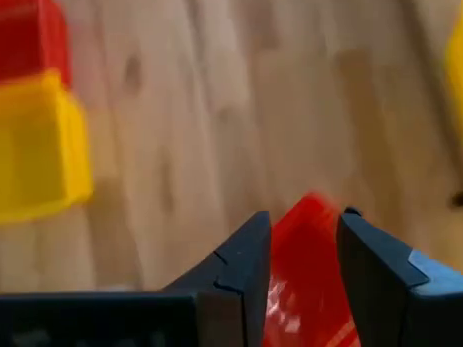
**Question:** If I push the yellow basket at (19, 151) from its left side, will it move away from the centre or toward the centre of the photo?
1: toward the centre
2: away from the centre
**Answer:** 1

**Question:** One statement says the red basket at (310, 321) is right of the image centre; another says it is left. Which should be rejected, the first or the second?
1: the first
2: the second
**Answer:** 2

